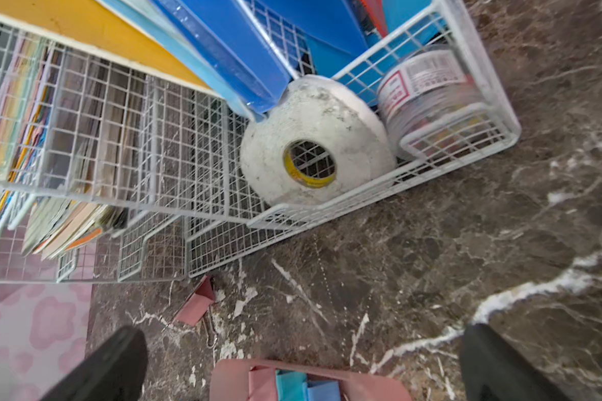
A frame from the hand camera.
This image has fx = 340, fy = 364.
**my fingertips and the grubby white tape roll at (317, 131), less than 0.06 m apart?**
no

